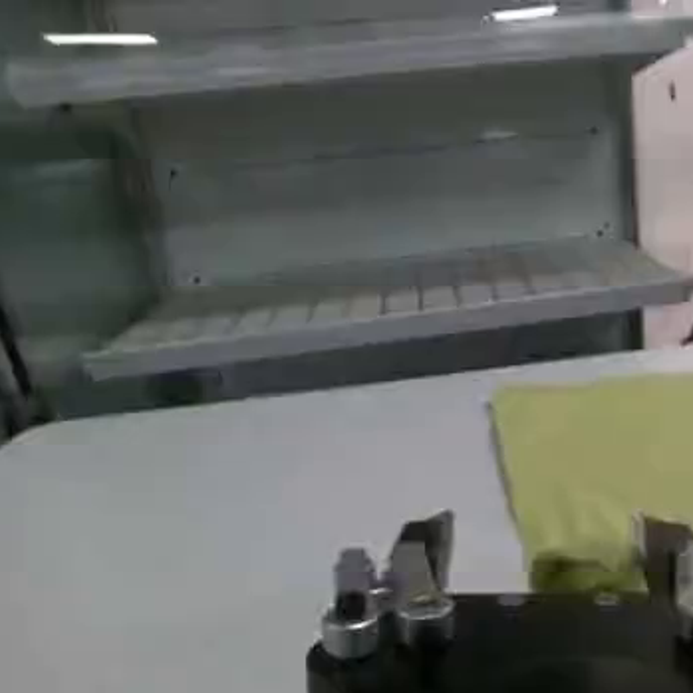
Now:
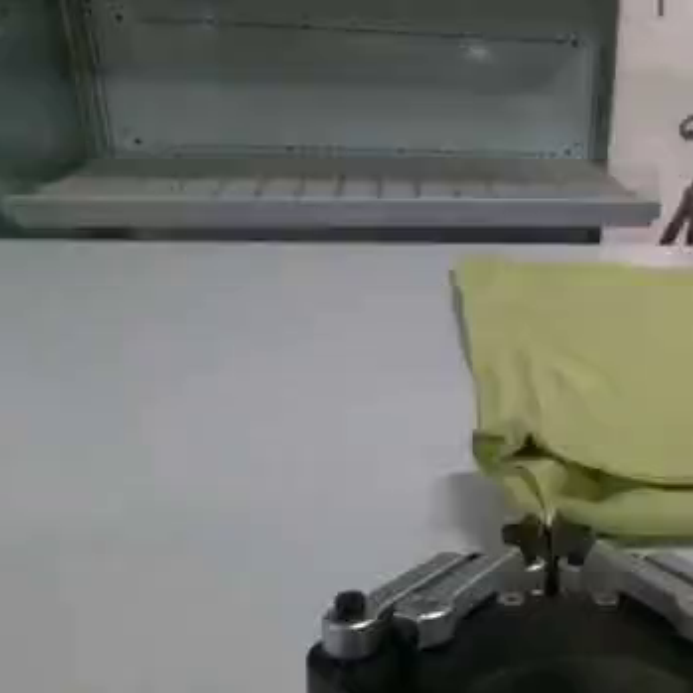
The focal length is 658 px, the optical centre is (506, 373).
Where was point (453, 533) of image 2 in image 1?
out of view
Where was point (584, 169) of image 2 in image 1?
[618, 250]
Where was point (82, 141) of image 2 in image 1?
[149, 289]
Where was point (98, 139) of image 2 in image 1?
[162, 284]
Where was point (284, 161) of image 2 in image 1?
[331, 281]
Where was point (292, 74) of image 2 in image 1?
[331, 199]
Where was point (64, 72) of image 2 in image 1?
[129, 229]
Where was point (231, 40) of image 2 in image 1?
[273, 178]
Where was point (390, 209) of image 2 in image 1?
[433, 318]
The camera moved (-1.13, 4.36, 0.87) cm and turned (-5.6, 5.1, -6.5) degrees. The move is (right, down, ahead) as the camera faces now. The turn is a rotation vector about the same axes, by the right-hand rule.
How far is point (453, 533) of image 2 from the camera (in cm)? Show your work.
Same point in image 1: out of view, so can't triangulate
Estimated depth: about 22.9 cm
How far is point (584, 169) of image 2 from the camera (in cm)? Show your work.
Same point in image 1: (618, 250)
Lens distortion: small
With the camera's turn undone = (618, 250) rotated by (5.6, -5.1, 6.5) degrees = (577, 194)
Shift in y = 194 - 169 = 25 px
Pixels from centre = 194 - 373 = -179 px
Depth = (focal length * move down - pixels from centre * move ahead) / shift = (658 * 4.36 - (-179) * 0.87) / 25 = (2868.88 - (-155.73)) / 25 = 3024.61 / 25 = 121.0 cm
